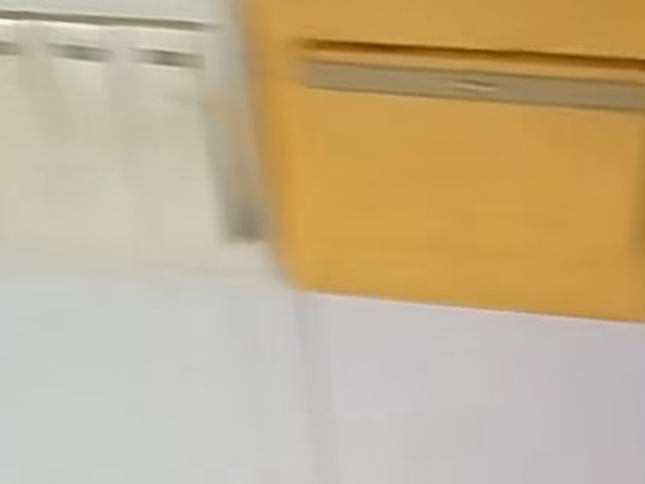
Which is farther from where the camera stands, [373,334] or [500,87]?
[373,334]

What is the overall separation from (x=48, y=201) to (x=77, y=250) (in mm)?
17

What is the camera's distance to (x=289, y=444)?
0.272 metres

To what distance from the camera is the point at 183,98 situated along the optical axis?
0.194 m

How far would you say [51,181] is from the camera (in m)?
0.213

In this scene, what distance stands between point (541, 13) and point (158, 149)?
8.3 centimetres

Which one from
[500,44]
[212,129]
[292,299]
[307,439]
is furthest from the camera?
[307,439]

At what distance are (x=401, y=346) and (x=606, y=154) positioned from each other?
4.03 inches

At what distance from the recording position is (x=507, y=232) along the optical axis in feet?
0.619

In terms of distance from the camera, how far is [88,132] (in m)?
0.204

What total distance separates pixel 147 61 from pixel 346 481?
0.145m

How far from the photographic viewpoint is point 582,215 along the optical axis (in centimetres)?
18.2

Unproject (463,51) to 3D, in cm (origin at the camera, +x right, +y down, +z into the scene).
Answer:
(2.5, -3.4, 17.1)

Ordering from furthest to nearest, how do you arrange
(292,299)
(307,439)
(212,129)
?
(307,439) → (292,299) → (212,129)

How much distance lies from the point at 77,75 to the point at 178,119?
0.83 inches

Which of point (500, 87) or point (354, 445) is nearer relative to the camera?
point (500, 87)

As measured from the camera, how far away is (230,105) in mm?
193

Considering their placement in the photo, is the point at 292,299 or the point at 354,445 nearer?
the point at 292,299

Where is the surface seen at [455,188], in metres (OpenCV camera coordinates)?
(0.026, -0.011, 0.188)

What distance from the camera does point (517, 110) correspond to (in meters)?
0.173

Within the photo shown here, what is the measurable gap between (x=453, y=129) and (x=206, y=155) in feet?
0.172

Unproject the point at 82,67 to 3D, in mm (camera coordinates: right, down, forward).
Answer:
(-47, -34, 196)

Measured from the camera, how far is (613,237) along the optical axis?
183mm
